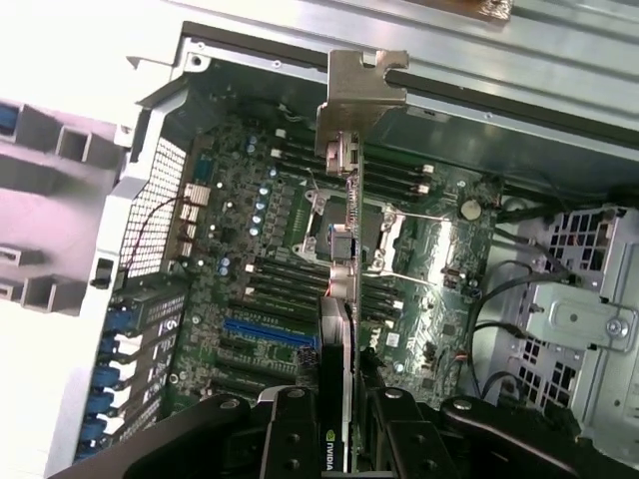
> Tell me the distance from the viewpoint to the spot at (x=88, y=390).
24.8 cm
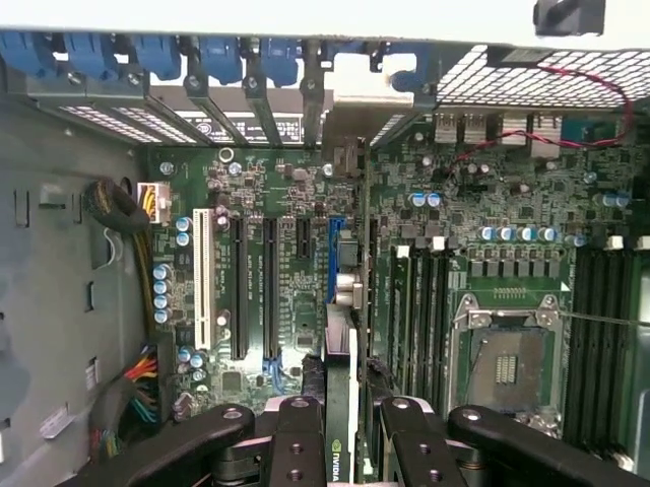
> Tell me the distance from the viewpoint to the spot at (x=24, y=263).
14.9 cm
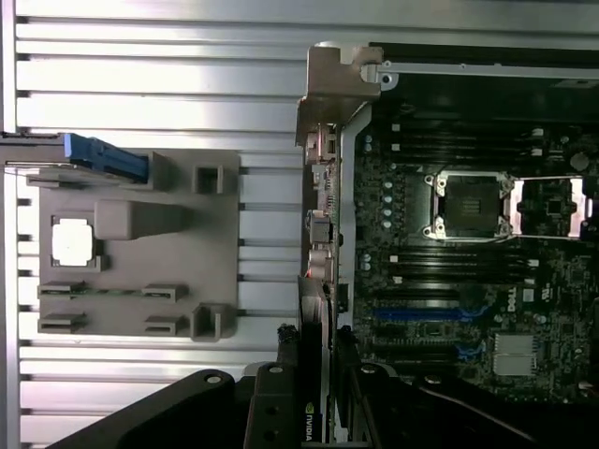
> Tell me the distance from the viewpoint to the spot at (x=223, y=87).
40.4 cm
